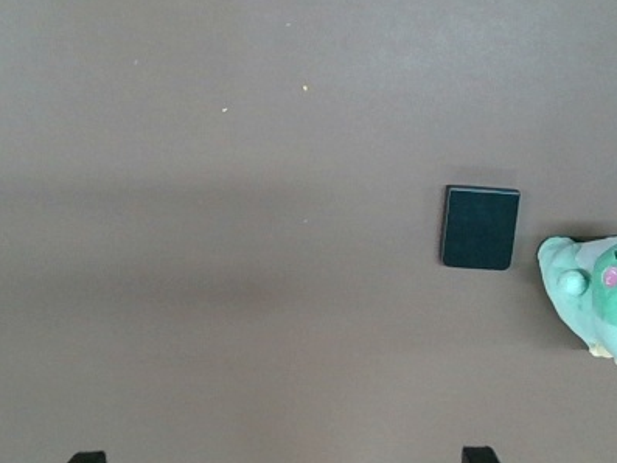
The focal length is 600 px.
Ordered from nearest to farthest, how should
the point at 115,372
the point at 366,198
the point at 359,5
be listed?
1. the point at 359,5
2. the point at 366,198
3. the point at 115,372

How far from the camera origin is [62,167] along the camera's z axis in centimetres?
62.5

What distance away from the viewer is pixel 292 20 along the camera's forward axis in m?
0.581

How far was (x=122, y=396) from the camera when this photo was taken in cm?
67.7

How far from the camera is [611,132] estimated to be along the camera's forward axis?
1.916 ft

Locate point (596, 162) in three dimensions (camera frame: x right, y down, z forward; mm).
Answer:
(287, -69, 591)

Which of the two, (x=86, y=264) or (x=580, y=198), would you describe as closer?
(x=580, y=198)

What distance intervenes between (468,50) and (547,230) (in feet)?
0.651

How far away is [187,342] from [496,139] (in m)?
0.389

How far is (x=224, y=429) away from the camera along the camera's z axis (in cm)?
67.8

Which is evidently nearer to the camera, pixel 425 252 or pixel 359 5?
pixel 359 5

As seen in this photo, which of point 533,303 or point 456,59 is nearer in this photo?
point 456,59

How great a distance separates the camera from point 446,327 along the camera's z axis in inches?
25.08

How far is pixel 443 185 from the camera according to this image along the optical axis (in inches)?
23.85

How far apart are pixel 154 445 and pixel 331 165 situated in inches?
14.89

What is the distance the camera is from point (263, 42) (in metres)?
0.587

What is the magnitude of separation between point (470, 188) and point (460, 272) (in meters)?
0.089

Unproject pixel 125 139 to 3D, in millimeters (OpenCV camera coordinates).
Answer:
(-185, -93, 615)

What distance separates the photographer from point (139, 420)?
682 mm

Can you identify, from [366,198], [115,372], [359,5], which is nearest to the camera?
[359,5]

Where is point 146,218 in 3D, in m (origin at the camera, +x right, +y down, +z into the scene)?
(-0.168, -0.014, 0.631)

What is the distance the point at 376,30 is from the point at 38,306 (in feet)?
1.511

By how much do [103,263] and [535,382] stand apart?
48.3cm
